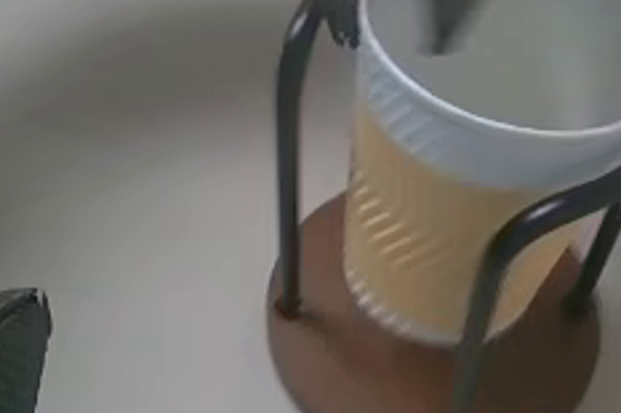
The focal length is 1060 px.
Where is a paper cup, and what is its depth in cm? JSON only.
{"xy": [542, 102], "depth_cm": 26.4}
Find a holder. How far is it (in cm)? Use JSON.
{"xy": [393, 398], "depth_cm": 31.1}
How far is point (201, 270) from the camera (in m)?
0.344
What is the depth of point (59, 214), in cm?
35.6
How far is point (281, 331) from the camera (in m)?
0.323
